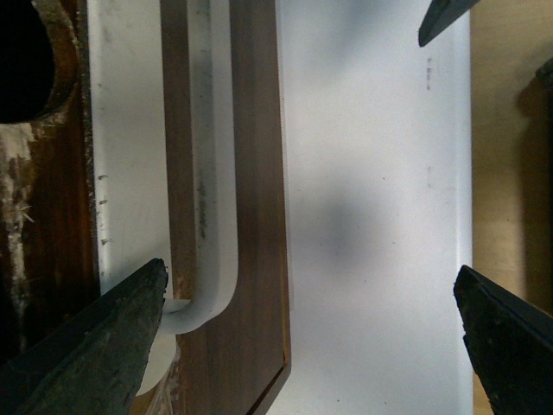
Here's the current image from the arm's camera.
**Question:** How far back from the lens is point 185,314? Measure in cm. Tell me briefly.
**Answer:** The camera sees point 185,314 at a depth of 10.0 cm.

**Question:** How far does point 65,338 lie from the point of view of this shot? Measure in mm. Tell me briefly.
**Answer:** The range from the camera to point 65,338 is 68 mm.

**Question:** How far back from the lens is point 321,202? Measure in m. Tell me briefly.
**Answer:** In camera coordinates, point 321,202 has a depth of 0.264 m.

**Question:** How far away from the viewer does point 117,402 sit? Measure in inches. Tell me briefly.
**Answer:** From where the picture was taken, point 117,402 is about 3.1 in away.

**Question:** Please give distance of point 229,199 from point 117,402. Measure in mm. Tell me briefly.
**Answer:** distance from point 229,199 to point 117,402 is roughly 57 mm

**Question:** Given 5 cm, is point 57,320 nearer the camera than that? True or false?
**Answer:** false

